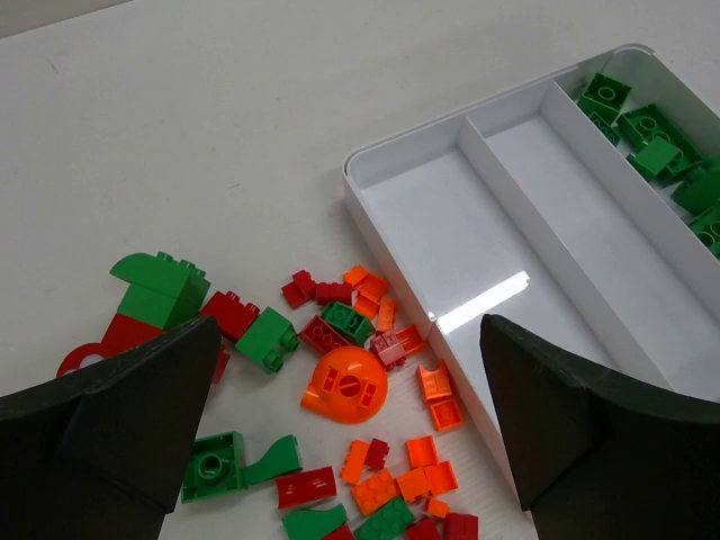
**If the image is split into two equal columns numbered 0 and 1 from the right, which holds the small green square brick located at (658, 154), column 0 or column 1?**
column 0

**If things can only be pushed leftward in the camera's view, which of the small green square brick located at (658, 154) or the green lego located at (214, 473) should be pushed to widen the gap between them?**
the green lego

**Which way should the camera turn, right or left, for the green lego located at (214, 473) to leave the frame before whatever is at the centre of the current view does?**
right

